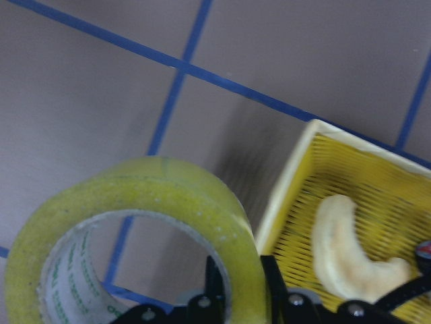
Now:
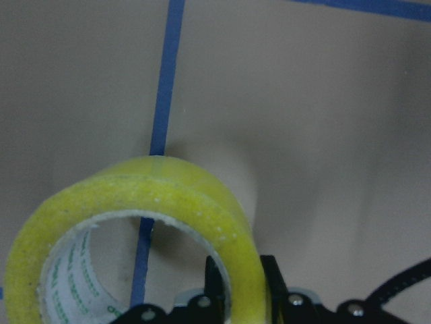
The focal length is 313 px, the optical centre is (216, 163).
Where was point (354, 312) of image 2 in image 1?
on the gripper
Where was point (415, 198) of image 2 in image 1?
[83, 155]
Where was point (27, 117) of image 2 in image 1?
out of view
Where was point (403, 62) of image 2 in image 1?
[85, 61]
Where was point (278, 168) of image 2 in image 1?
out of view
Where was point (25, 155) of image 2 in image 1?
out of view
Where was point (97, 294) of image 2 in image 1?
moved
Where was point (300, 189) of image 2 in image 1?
[4, 132]
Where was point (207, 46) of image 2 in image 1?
out of view
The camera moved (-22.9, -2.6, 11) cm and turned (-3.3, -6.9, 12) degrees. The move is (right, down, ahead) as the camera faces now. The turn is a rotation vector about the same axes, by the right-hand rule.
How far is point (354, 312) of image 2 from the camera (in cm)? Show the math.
Match in image 1: it moves with the camera, so can't triangulate
Estimated depth ≈ 10.4 cm
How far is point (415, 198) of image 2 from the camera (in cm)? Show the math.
Match in image 1: (83, 155)
Lens distortion: small
Without the rotation = (83, 155) rotated by (3.3, 6.9, -12) degrees = (125, 161)
Parallax in x = 125 - 415 = -290 px
Pixels from centre = 125 - 216 = -91 px
Depth = (focal length · move right - pixels from centre · move ahead) / parallax = (313 · (-22.9) - (-91) · 11) / (-290) = (-7167.7 - (-1001)) / (-290) = -6166.7 / (-290) = 21.3 cm
